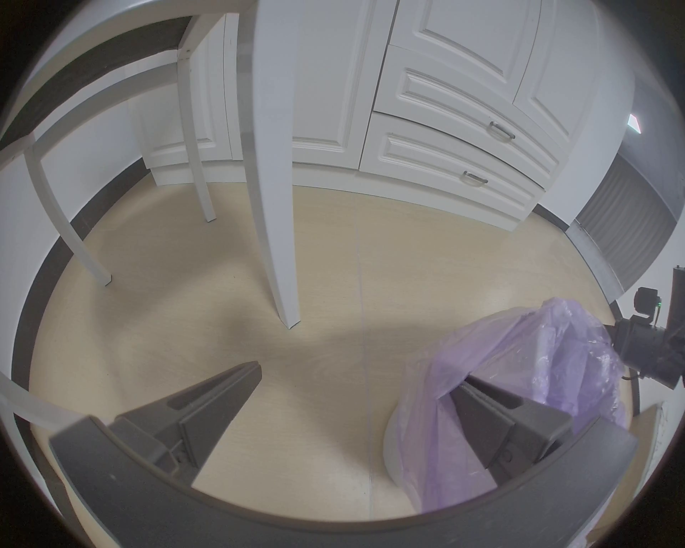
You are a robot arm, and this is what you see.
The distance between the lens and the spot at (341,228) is 18.6in.
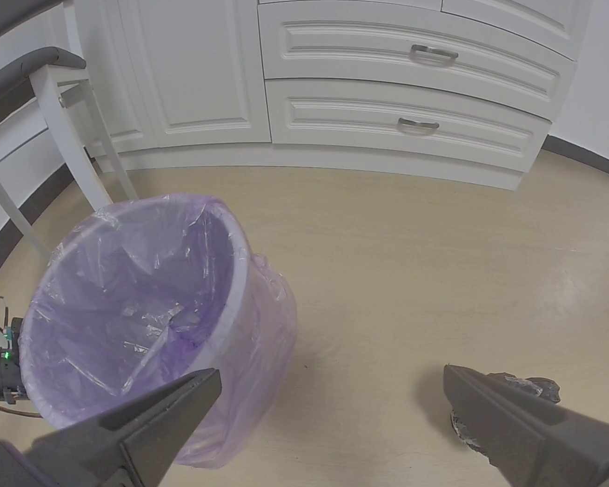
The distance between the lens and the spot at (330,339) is 14.4in.
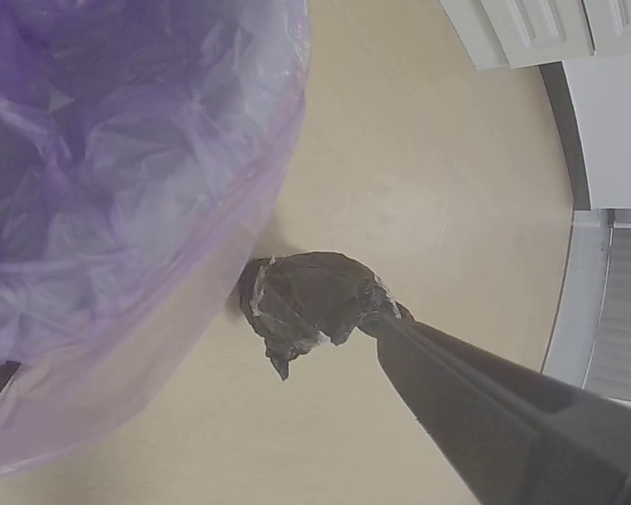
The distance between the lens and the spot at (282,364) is 14.0in.
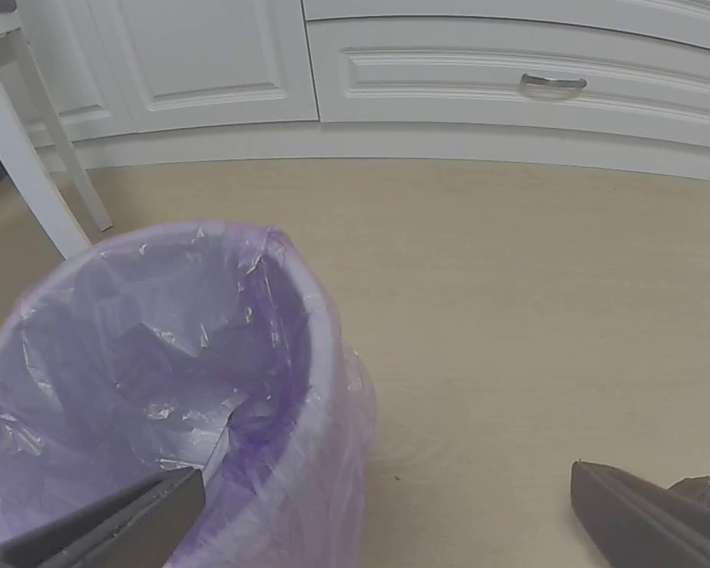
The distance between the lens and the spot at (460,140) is 26.7in.
